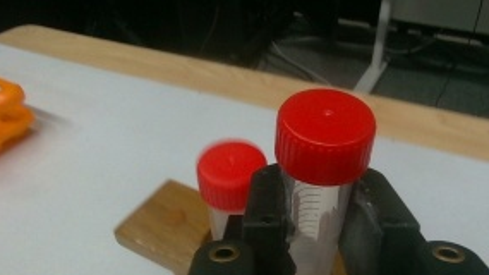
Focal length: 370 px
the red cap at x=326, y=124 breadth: 2 centimeters.
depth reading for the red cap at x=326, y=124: 7 centimeters.
